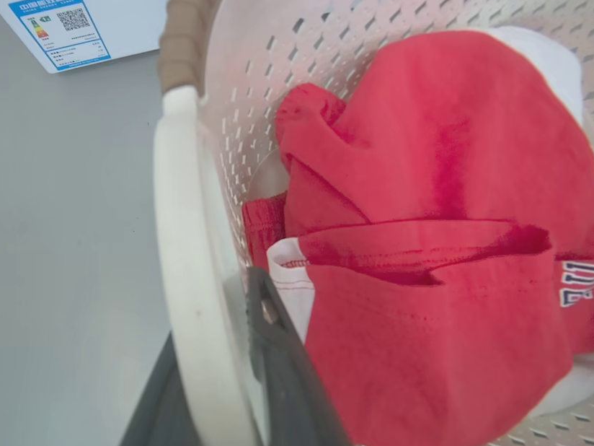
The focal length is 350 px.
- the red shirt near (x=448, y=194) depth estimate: 196 mm.
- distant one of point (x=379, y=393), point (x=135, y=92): Point (x=135, y=92).
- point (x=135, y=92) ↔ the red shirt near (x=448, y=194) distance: 420 mm.
